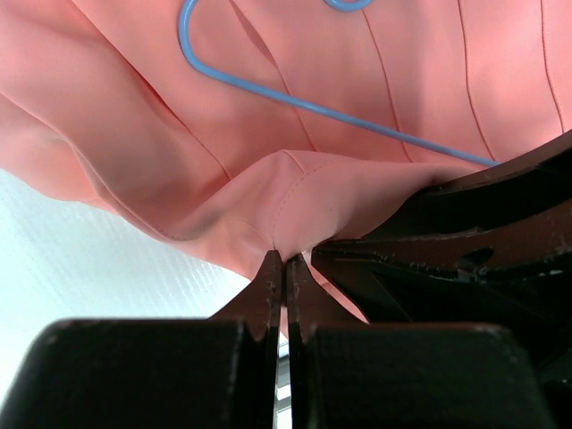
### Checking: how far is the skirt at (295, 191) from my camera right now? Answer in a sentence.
I'd estimate 14.3 cm.

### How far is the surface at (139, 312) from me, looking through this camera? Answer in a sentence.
The depth is 19.3 cm.

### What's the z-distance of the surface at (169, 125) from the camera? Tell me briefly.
Around 14.7 cm.

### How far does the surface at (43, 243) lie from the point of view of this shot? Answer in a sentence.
The depth is 16.5 cm.

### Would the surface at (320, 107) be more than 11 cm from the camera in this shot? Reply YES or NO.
YES

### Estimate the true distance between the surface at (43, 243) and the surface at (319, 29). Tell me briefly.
About 16.1 cm.

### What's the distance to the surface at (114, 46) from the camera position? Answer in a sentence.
The surface at (114, 46) sits about 13.2 cm away.

